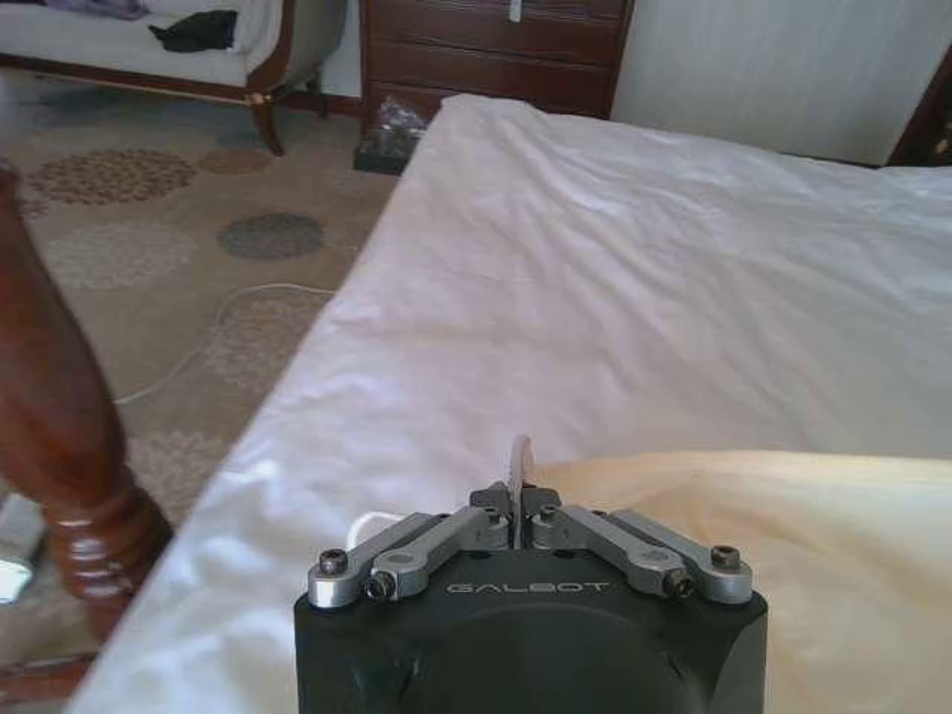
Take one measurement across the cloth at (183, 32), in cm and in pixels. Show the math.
True span ≈ 32.5 cm
Edges: (154, 36), (234, 27)
Apparent span = √((234 - 154)² + (36 - 27)²) = 81 px
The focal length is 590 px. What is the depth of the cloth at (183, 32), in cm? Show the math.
Depth = focal length × true span / apparent span = 590 × 32.5 / 81 = 236.7 cm
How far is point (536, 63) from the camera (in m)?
2.571
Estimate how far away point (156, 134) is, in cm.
270.2
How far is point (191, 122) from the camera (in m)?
2.875
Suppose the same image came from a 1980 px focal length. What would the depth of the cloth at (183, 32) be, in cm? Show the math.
Depth = focal length × true span / apparent span = 1980 × 32.5 / 81 = 794.4 cm
